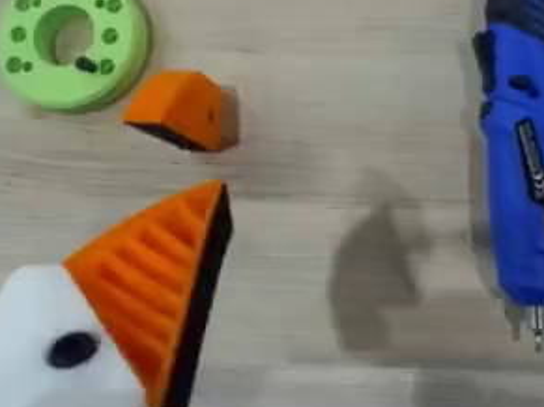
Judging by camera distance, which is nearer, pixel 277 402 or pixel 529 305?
pixel 529 305

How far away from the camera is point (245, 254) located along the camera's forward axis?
1.345 feet

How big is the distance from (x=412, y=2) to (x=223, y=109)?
13.2cm

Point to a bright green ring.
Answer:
[71, 42]

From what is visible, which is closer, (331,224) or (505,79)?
(505,79)

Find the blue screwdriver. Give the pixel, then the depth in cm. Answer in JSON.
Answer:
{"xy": [524, 157], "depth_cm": 33.6}

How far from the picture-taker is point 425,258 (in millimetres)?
386

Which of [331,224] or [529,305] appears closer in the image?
[529,305]

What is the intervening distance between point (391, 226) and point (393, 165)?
1.42 inches

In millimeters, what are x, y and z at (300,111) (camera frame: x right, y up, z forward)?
(17, 56, 410)

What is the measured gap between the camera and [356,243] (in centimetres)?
39.6

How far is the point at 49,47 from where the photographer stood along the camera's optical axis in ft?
1.44

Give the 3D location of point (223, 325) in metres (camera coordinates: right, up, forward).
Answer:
(-0.026, -0.070, 0.409)

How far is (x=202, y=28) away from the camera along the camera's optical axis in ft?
1.40

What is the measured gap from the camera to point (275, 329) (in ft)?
1.32

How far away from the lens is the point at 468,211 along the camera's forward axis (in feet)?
1.25

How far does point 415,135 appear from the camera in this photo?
1.289ft

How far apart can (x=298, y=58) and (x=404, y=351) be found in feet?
0.60

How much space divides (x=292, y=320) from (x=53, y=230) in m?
0.15
